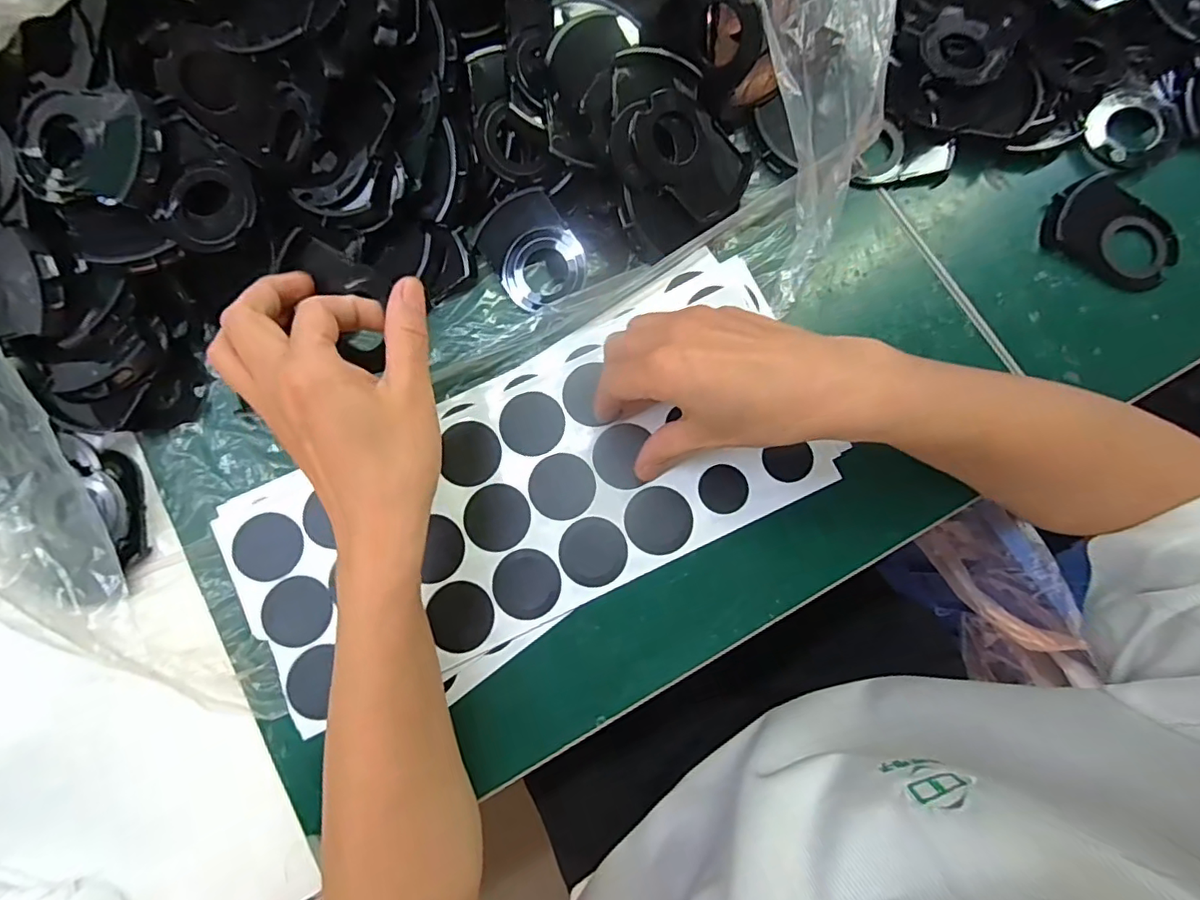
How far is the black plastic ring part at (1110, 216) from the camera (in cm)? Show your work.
Opposite edges: (1052, 198), (1174, 265)
Real span ≈ 8.8 cm
Span in the image = √((1174 − 1052)² + (265 − 198)²) = 139 px
Focal length ≈ 550 px
Depth = focal length × real span ÷ span in the image = 550 × 8.8 ÷ 139 = 34.8 cm
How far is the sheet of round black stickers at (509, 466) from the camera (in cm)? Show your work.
Opposite edges: (236, 595), (770, 313)
Real span ≈ 36.4 cm
Span in the image = √((770 − 236)² + (595 − 313)²) = 604 px
Depth = focal length × real span ÷ span in the image = 550 × 36.4 ÷ 604 = 33.1 cm
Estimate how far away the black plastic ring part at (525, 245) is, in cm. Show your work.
Opposite edges: (498, 202), (563, 297)
Real span ≈ 7.4 cm
Span in the image = √((563 − 498)² + (297 − 202)²) = 115 px
Depth = focal length × real span ÷ span in the image = 550 × 7.4 ÷ 115 = 35.4 cm
